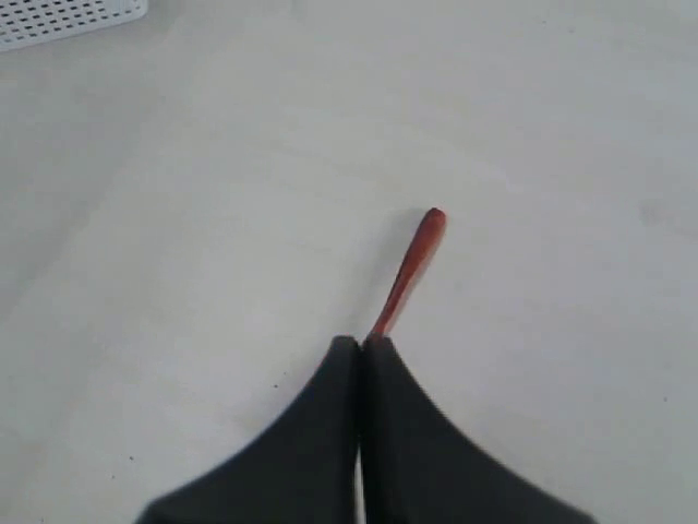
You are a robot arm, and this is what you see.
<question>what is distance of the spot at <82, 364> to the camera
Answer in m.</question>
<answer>0.326</answer>
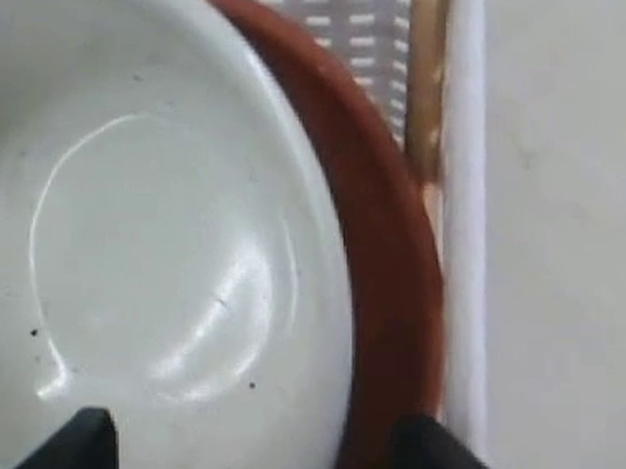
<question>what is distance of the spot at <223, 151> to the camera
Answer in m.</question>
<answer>0.177</answer>
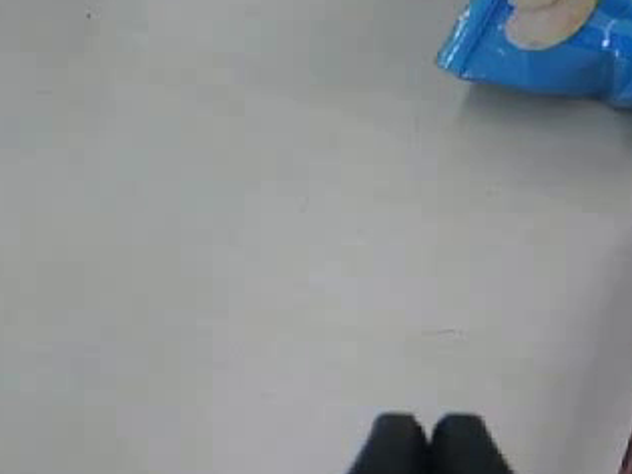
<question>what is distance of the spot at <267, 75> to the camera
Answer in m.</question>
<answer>0.342</answer>
